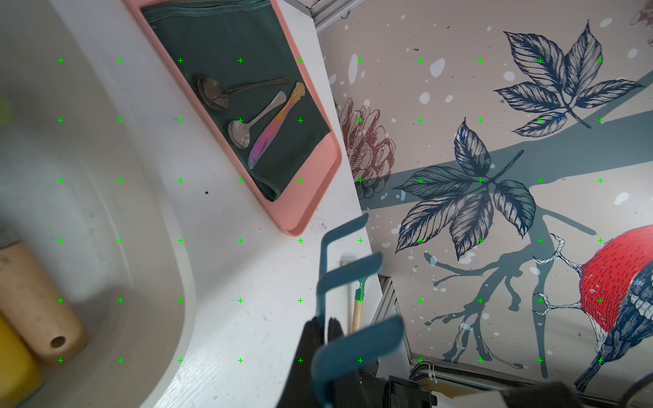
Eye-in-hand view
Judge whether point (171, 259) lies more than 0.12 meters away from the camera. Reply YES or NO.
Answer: YES
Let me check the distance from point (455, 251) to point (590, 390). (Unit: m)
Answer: Best guess: 0.418 meters.
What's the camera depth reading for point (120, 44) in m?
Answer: That's 0.221 meters.
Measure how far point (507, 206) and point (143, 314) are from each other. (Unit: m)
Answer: roughly 0.667 meters
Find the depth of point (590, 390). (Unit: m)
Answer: Close to 0.548 meters.
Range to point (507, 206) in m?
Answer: Maybe 0.524 meters.
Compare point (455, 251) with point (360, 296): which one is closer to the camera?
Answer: That's point (360, 296).
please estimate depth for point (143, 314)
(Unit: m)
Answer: Roughly 0.181 meters.
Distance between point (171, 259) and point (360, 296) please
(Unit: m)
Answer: Roughly 0.399 meters.
